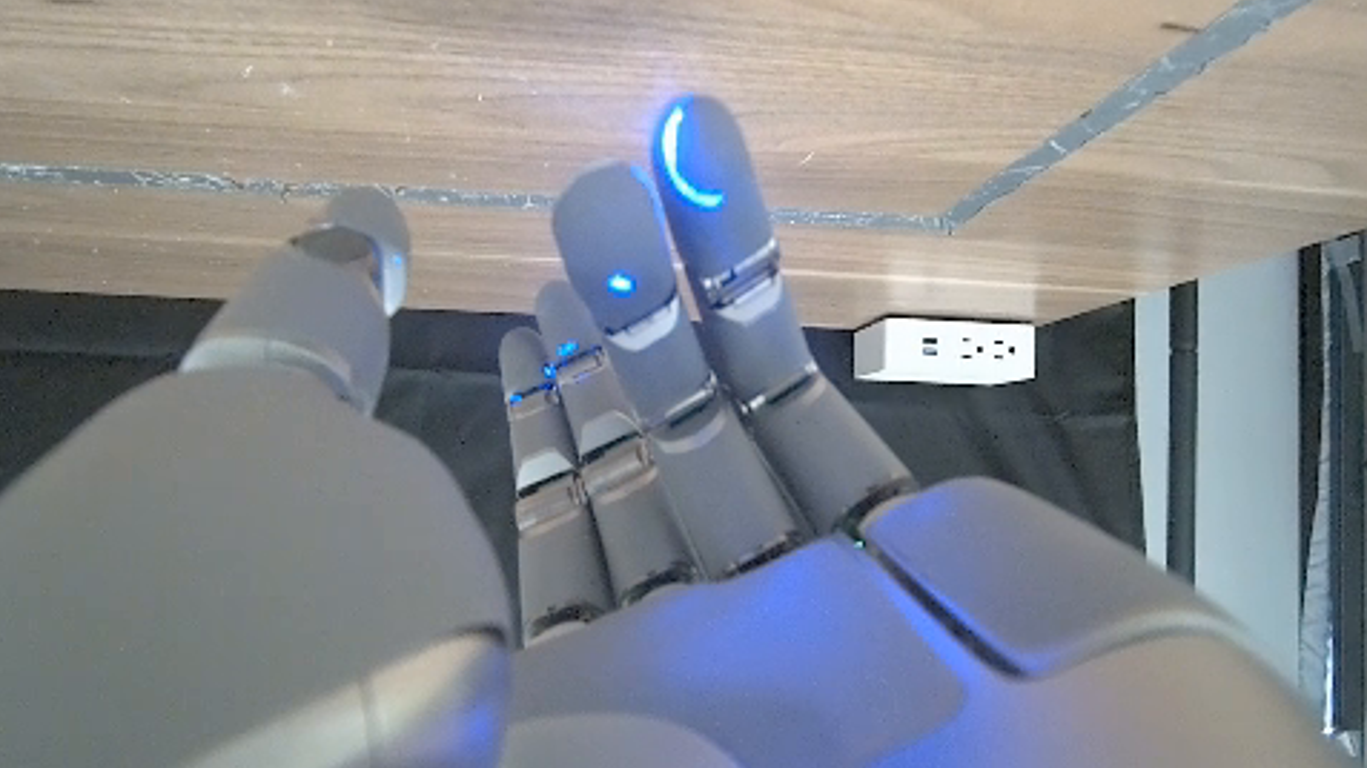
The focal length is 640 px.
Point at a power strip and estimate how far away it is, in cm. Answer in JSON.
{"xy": [918, 351], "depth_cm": 56.0}
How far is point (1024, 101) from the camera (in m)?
0.235
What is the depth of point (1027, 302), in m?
0.499
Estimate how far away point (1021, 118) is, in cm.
24.5
